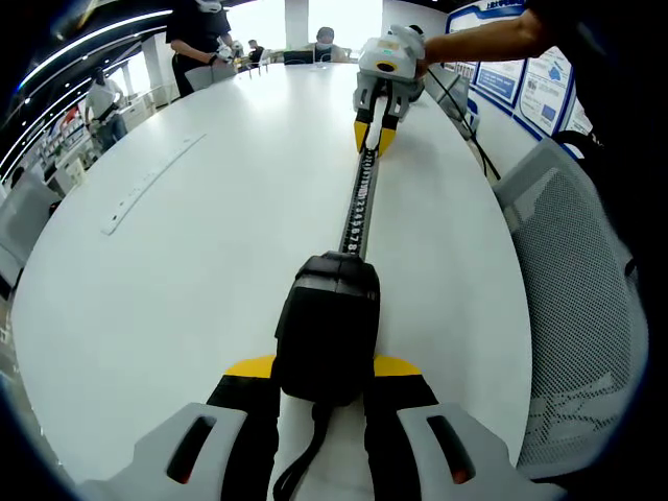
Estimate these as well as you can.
Length of the straight line joining the spot at pixel (x=500, y=314) and the case at (x=329, y=325)?
A. 21 cm
B. 35 cm
Answer: A. 21 cm
Now find how far the spot at pixel (x=284, y=90) is from the spot at pixel (x=381, y=214).
A. 66 cm
B. 36 cm
Answer: A. 66 cm
Let me know the depth of the case at (x=329, y=325).
A. 72 cm
B. 9 cm
C. 35 cm
D. 17 cm
Answer: B. 9 cm
Need to know how much deeper the spot at pixel (x=284, y=90) is than the spot at pixel (x=440, y=233).
A. 60 cm
B. 100 cm
C. 36 cm
D. 166 cm
Answer: C. 36 cm
What's the range from the camera to the spot at pixel (x=362, y=431)?
A. 22 cm
B. 12 cm
Answer: B. 12 cm
